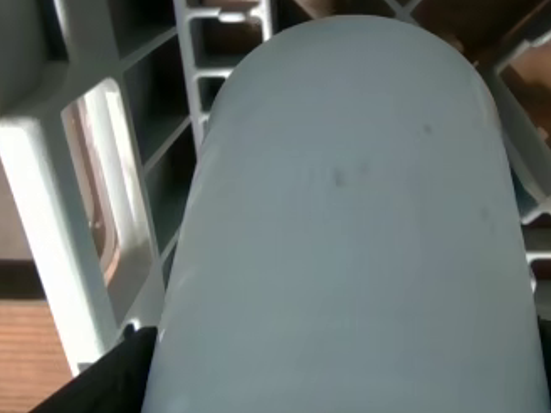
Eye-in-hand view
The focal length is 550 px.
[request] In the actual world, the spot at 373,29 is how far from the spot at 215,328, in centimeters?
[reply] roughly 6.3 centimeters
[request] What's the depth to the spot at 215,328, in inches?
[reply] 3.0 inches from the camera.
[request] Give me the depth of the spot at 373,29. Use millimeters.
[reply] I'd say 102 millimeters.
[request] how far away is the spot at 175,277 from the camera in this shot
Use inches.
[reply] Maybe 3.6 inches.
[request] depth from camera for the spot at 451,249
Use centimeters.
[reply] Looks like 7.6 centimeters.
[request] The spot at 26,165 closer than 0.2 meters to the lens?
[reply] Yep
